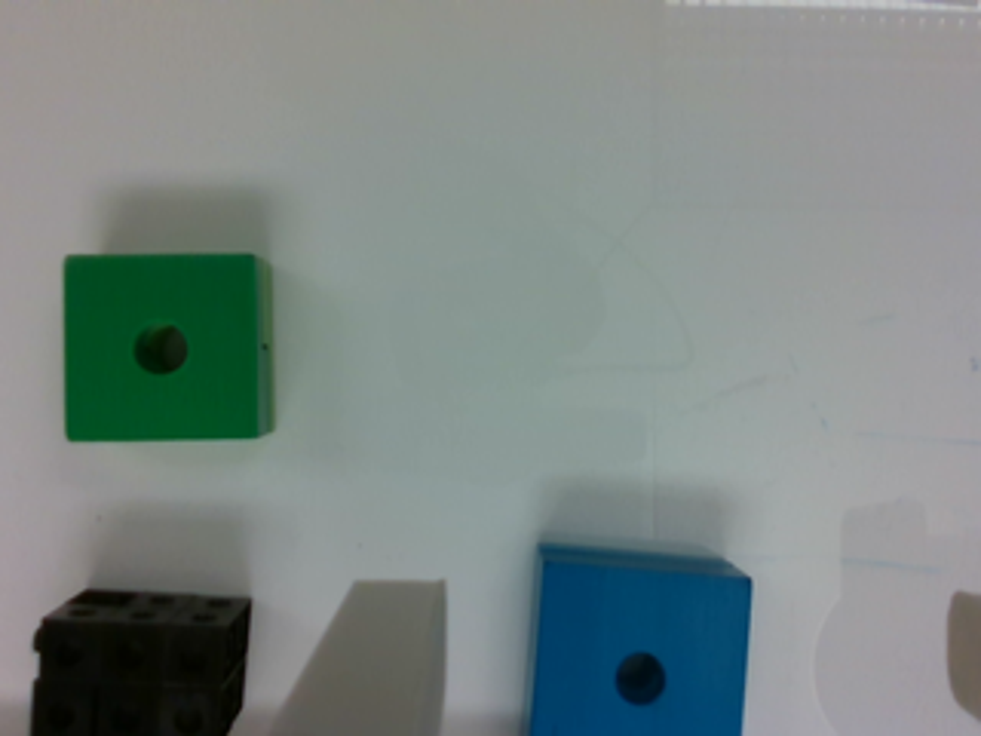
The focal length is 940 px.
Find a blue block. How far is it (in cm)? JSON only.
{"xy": [642, 636], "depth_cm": 30.7}
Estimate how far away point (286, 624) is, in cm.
33.2
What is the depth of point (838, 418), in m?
0.341
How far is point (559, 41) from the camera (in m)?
0.337
